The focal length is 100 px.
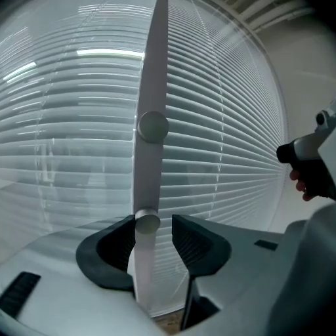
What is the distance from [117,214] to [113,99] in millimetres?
174

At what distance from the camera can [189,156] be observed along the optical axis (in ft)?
0.593

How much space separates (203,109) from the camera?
179 millimetres

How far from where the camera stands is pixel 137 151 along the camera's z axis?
0.097 metres

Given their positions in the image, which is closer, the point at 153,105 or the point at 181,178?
the point at 153,105

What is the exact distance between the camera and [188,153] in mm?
179

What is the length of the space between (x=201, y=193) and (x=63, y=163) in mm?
252

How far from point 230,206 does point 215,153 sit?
17.6cm

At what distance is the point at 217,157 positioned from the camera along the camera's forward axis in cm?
21.1

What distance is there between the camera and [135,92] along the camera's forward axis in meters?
0.119

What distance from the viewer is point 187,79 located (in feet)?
0.504

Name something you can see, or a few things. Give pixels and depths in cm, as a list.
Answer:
- knob [146, 224]: 9.6 cm

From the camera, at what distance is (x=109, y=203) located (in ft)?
0.416

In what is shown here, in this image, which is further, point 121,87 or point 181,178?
point 181,178

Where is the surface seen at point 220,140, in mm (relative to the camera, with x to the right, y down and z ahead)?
(117, -61, 208)

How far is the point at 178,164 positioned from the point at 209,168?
0.246 feet

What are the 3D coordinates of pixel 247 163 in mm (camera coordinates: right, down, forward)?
(240, -13, 265)

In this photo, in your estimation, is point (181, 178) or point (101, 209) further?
point (181, 178)
